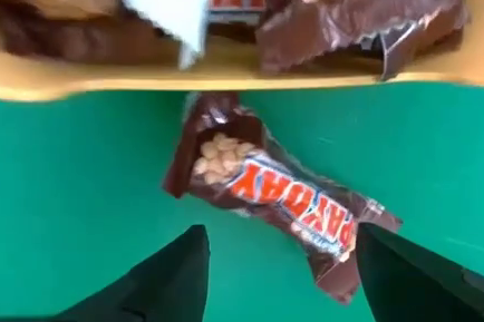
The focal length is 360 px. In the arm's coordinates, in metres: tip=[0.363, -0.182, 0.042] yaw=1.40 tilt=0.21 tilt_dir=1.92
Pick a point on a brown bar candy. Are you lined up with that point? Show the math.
Brown bar candy: pixel (274, 202)
Spot straight below the gripper: (264, 222)
Gap right in the picture: about 0.003 m
Gap up in the picture: about 0.009 m
Picture right, in the arm's axes = (cos(yaw), sin(yaw)) = (cos(1.40), sin(1.40)) = (0.170, 0.985)
Picture up, in the arm's axes = (-sin(yaw), cos(yaw)) = (-0.985, 0.170)
Move = gap right * picture right + gap up * picture up = 0.003 * (0.170, 0.985) + 0.009 * (-0.985, 0.170) = (-0.008, 0.004) m
Goal = tip + move = (0.363, -0.182) + (-0.008, 0.004) = (0.355, -0.178) m
Distance to move = sqrt((-0.008)^2 + 0.004^2) = 0.009 m
Lined up (within 0.02 m)? 0.009 < 0.02, so yes
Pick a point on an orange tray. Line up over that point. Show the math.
Orange tray: pixel (225, 83)
Spot straight below the gripper: (264, 222)
Gap right in the picture: about -0.016 m
Gap up in the picture: about 0.048 m
Picture right, in the arm's axes = (cos(yaw), sin(yaw)) = (cos(1.40), sin(1.40)) = (0.170, 0.985)
Picture up, in the arm's axes = (-sin(yaw), cos(yaw)) = (-0.985, 0.170)
Move = gap right * picture right + gap up * picture up = -0.016 * (0.170, 0.985) + 0.048 * (-0.985, 0.170) = (-0.050, -0.008) m
Goal = tip + move = (0.363, -0.182) + (-0.050, -0.008) = (0.313, -0.190) m
Distance to move = sqrt((-0.050)^2 + (-0.008)^2) = 0.051 m
Lined up before moving (within 0.02 m)? 0.051 >= 0.02, so no
